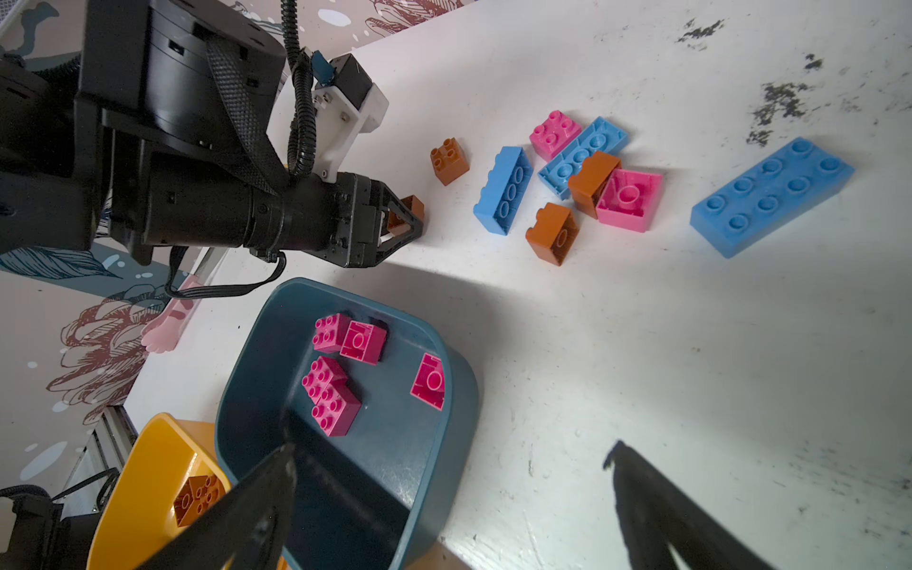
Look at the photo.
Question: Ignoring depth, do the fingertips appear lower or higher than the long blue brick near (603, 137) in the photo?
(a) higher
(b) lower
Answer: b

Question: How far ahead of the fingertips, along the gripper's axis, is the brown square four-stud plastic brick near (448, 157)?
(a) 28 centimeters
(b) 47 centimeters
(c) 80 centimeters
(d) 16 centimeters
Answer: a

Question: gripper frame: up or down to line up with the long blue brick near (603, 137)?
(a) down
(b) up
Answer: b

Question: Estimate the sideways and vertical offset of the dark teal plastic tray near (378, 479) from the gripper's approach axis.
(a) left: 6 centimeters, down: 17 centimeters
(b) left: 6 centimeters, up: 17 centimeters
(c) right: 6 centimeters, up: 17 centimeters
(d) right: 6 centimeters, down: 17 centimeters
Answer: a

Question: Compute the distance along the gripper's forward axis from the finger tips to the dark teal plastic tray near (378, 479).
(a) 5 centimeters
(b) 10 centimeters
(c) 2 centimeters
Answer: b

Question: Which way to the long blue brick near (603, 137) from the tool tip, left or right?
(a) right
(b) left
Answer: a

